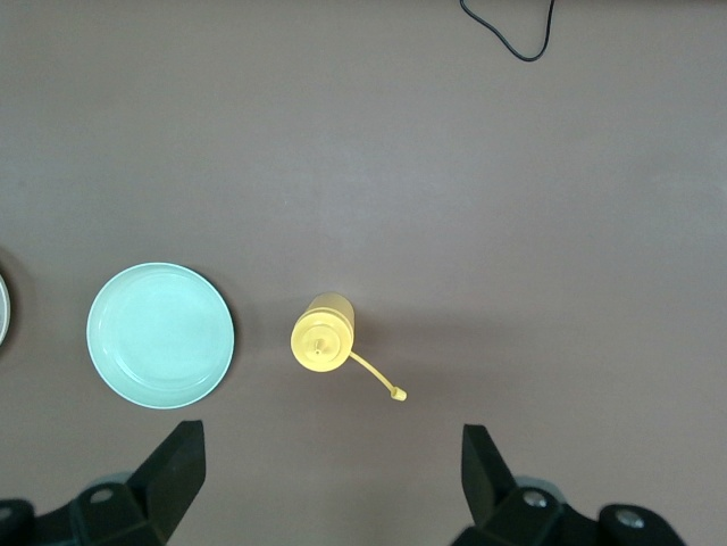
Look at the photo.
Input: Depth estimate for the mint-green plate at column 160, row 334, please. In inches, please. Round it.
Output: 24 in
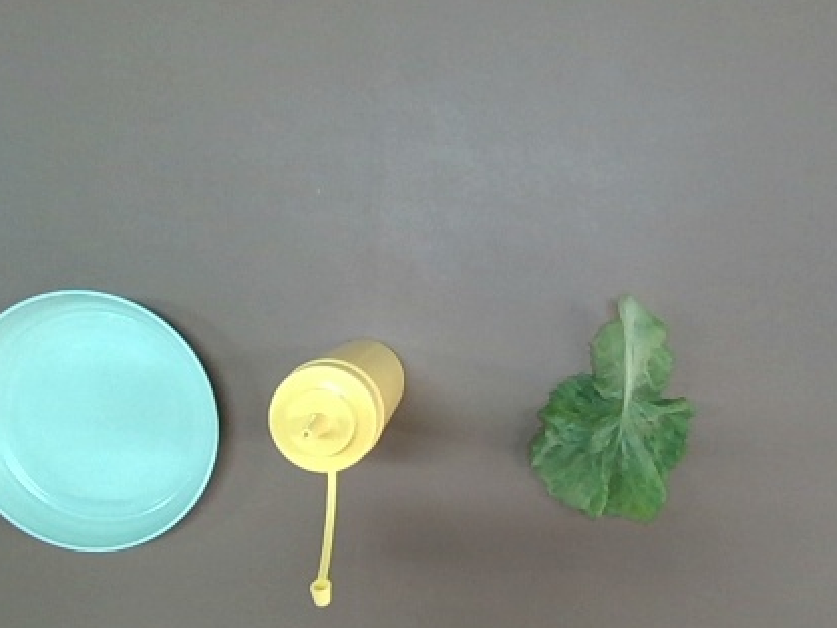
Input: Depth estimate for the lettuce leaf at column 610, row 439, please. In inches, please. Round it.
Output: 23 in
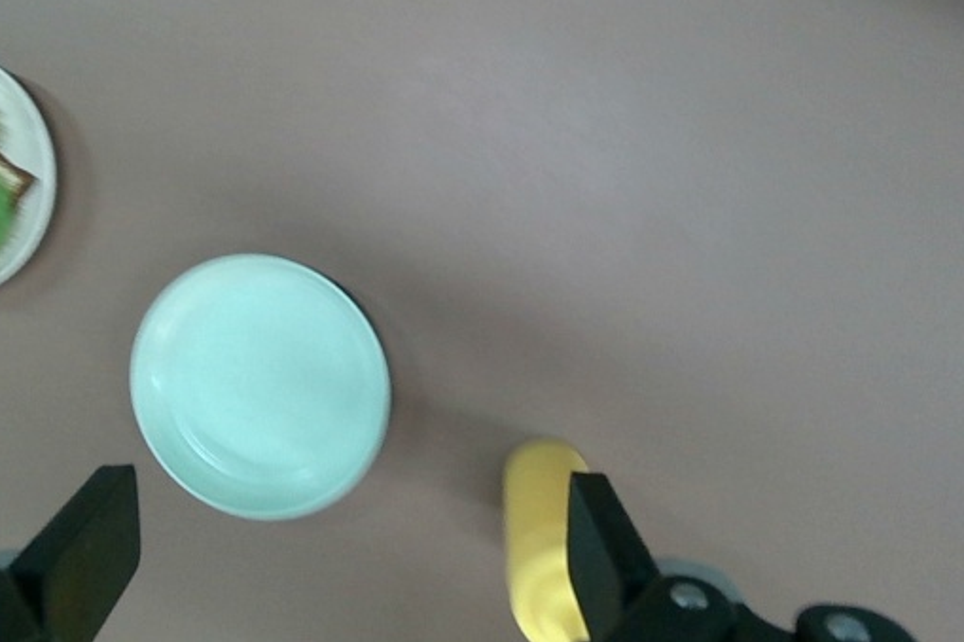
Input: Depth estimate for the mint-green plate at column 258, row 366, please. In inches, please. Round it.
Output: 22 in
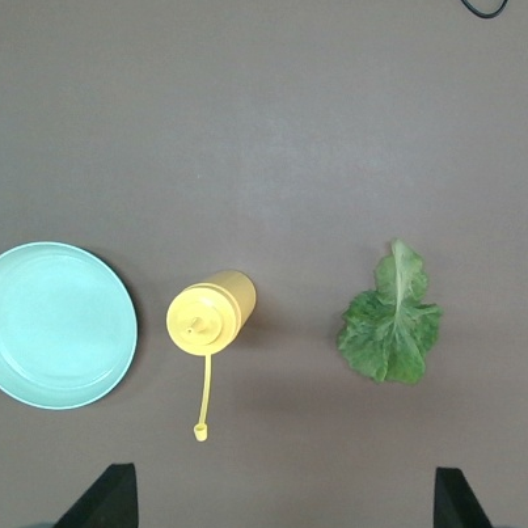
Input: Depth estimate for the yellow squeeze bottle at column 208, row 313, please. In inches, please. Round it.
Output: 17 in
